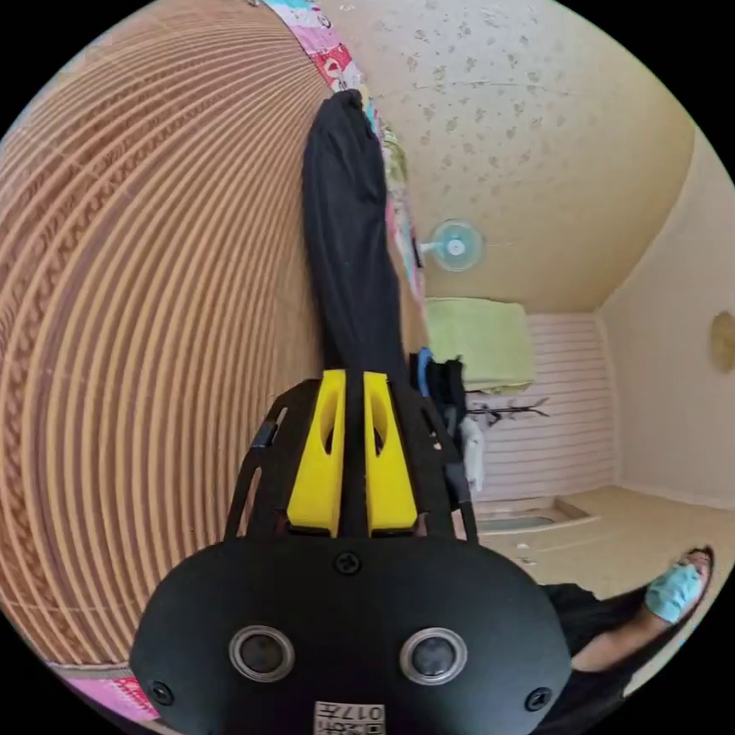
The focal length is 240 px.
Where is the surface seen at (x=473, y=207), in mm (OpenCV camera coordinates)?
(727, -1092, 1327)

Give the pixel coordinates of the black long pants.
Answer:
[343,242]

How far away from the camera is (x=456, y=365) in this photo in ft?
3.11

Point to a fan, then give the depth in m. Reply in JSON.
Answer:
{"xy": [455, 245], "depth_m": 1.386}

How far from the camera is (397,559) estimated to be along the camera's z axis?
0.04 meters

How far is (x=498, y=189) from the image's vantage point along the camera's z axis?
3.791 feet

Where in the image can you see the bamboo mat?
(136, 285)

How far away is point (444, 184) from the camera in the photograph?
1199 mm

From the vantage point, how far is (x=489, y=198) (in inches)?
48.82

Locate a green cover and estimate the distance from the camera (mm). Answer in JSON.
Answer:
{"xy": [478, 340], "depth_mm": 2203}

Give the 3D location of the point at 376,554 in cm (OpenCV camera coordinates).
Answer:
(0.3, 4.4, 4.5)

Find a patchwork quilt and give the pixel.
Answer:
[326,45]

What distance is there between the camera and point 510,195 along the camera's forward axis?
1.17 metres

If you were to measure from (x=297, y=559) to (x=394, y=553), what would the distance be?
0.075ft

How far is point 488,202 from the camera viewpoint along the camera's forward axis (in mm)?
1266

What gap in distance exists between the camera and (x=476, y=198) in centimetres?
126.2
